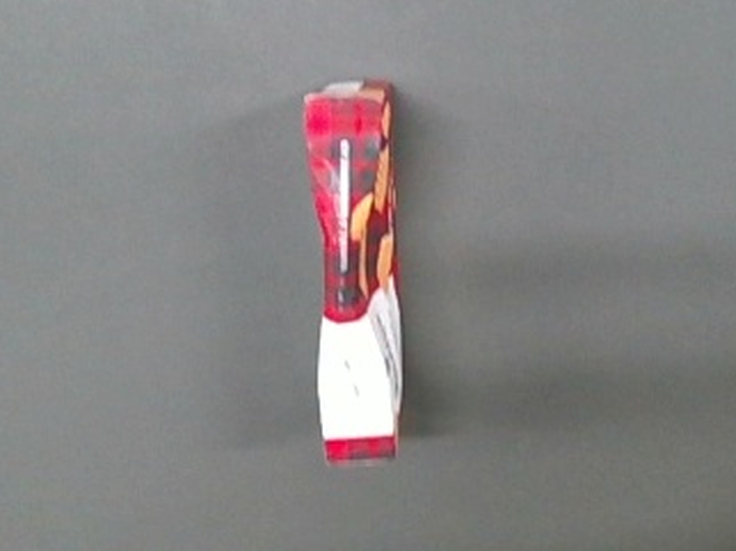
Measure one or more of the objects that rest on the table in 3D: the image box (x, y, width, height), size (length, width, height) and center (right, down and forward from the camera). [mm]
red white snack packet: [304, 80, 98, 382]; [212, 49, 97]; [-6, -7, 539] mm

